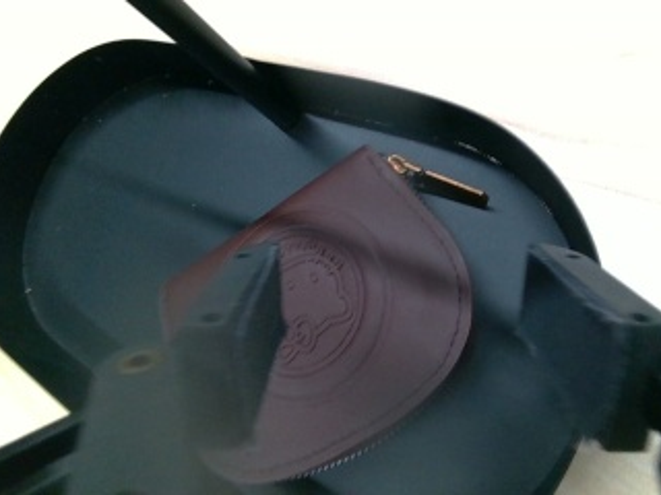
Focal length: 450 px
> For this photo, is the point at (410, 345) or the point at (581, 27) closer to the camera?
The point at (410, 345).
> Please tell me the depth of the point at (217, 399) as seen from the camera. Measure in meters. No need to be exact.
Roughly 0.07 m.
> How far does the dark maroon leather coin pouch located at (339, 300) lie from the point of view of this shot? Measure in meters. No need to be exact.
Roughly 0.14 m.
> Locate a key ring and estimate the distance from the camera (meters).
I can't answer that: there isn't a key ring in the photo.
